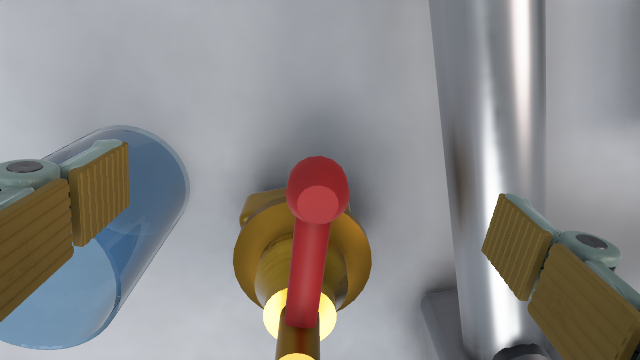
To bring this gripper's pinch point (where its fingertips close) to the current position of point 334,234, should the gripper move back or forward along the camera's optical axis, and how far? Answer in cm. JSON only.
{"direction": "forward", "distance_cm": 11.0}

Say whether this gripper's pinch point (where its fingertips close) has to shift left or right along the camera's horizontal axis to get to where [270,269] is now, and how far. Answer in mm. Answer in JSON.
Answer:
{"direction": "left", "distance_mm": 31}

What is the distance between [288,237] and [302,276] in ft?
0.24

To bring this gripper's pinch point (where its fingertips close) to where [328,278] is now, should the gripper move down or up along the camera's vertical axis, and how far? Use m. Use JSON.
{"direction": "down", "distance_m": 0.059}

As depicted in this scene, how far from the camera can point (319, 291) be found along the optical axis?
244mm

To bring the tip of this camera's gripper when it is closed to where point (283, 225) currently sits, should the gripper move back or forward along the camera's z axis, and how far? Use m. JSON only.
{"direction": "forward", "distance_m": 0.107}

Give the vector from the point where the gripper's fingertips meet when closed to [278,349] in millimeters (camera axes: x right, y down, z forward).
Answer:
(-20, 87, 34)

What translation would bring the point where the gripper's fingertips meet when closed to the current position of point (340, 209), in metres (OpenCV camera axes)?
(0.013, 0.006, 0.001)

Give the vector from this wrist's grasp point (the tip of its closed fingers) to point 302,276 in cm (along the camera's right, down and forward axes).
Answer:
(-0.7, 4.5, 3.0)

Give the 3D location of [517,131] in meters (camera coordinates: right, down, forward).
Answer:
(0.119, -0.029, 0.254)

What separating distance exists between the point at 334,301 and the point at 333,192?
109mm

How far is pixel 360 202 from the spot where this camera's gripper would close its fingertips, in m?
0.20

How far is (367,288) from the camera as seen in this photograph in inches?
17.14

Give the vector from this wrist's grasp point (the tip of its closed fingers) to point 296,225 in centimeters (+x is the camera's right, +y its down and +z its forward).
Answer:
(-1.0, 1.6, 2.4)

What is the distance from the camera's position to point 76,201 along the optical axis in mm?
159

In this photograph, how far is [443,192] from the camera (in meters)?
0.40

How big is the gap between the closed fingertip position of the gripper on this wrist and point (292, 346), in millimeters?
89

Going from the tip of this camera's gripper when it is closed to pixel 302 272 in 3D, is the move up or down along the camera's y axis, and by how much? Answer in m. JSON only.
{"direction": "down", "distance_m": 0.043}

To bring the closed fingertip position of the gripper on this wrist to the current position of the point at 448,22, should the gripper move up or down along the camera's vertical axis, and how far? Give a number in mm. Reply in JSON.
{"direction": "up", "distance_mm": 101}
